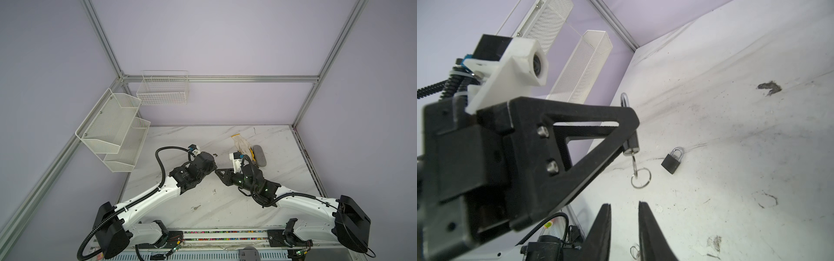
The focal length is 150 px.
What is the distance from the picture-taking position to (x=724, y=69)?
1.050ft

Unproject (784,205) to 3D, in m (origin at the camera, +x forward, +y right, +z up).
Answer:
(0.179, 0.198, -0.091)

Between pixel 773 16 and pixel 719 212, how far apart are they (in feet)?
1.20

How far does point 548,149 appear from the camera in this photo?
0.08 meters

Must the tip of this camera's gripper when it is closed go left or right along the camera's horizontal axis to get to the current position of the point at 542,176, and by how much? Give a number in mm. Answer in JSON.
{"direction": "left", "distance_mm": 40}

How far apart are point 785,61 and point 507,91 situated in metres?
0.39

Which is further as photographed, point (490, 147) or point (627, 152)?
point (627, 152)

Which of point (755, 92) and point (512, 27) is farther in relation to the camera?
point (512, 27)

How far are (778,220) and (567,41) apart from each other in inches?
27.57

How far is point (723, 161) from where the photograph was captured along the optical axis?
246 millimetres

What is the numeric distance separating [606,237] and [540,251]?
32.9cm

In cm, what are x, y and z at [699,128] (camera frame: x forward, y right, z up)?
(30.2, 15.9, -0.4)

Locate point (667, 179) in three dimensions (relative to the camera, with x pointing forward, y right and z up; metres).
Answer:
(0.306, 0.092, -0.104)

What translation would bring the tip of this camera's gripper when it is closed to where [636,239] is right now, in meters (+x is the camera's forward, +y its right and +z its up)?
(0.202, 0.029, -0.164)

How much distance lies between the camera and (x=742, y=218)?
0.20m

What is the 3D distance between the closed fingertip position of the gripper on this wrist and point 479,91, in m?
0.12

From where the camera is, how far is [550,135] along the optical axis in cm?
9.2

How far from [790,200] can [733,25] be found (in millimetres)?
363

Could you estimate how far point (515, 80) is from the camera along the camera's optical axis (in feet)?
0.40

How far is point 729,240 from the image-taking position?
0.20m

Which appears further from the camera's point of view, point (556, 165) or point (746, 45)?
point (746, 45)

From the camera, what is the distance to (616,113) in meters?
0.11

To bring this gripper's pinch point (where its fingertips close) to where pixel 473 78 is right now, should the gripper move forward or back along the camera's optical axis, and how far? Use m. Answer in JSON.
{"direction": "forward", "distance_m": 0.028}

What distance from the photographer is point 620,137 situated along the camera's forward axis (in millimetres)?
100

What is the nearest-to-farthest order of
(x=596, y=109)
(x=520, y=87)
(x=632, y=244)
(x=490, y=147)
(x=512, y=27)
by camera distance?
(x=490, y=147), (x=596, y=109), (x=520, y=87), (x=632, y=244), (x=512, y=27)

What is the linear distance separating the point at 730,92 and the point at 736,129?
3.07 inches

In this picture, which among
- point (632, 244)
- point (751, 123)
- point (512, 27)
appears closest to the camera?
point (751, 123)
